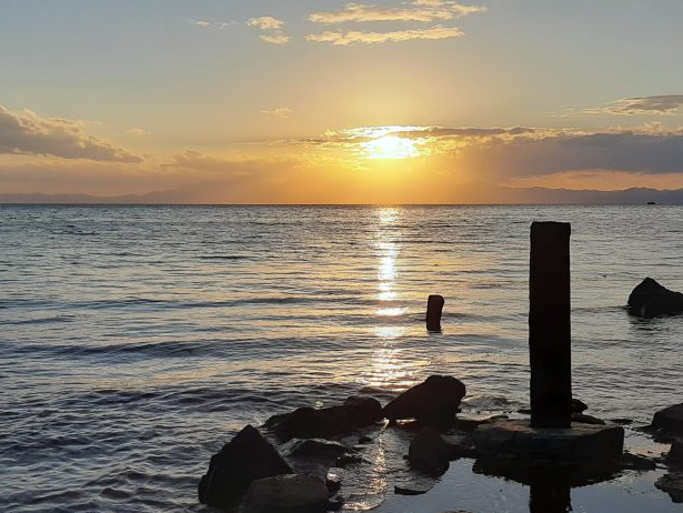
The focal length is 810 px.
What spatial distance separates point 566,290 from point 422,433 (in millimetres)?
2946

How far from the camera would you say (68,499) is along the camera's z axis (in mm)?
10078

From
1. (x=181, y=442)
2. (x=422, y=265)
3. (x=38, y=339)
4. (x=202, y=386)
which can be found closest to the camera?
(x=181, y=442)

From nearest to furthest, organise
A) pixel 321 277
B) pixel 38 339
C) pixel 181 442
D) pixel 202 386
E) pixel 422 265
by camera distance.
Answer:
pixel 181 442 < pixel 202 386 < pixel 38 339 < pixel 321 277 < pixel 422 265

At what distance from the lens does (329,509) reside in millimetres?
9535

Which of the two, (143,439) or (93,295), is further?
(93,295)

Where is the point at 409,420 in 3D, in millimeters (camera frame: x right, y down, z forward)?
(1132, 2738, 13419)

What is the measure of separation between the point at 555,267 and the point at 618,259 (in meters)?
46.2

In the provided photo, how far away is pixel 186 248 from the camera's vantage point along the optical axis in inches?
2791

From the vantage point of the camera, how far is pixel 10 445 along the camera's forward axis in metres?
12.3

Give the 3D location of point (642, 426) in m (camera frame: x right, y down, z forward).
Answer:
(4.86, 2.76, 12.87)

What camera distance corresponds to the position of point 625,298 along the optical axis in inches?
1245

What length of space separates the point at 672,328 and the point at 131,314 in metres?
17.0

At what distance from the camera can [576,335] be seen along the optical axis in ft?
73.4

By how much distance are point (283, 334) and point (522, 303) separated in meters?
11.1

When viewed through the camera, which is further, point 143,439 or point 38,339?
point 38,339

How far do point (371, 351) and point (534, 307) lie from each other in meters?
9.02

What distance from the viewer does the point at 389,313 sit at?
91.5ft

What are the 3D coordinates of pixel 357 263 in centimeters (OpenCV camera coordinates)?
(105, 50, 5382)

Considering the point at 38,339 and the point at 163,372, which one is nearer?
the point at 163,372

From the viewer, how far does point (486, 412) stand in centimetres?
1391

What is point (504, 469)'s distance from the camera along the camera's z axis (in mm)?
10792

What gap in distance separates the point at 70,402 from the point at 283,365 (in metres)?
5.03
